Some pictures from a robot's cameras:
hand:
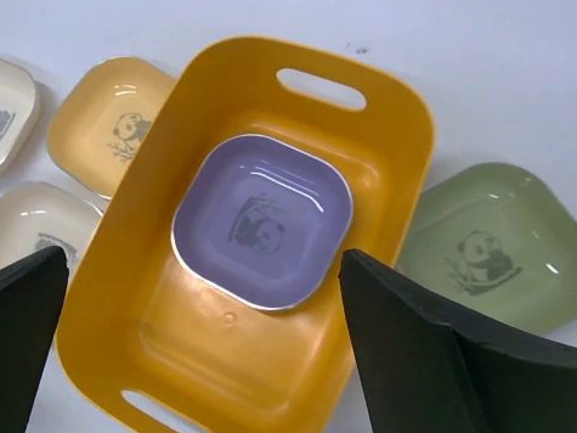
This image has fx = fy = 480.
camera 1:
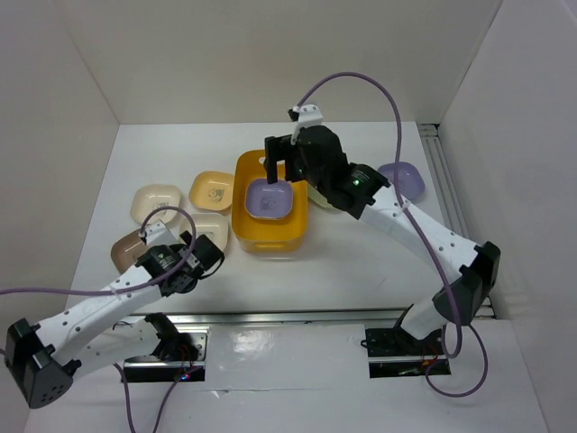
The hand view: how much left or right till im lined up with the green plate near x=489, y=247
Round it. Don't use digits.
ten inches right
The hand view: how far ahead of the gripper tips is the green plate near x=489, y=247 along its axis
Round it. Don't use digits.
six inches
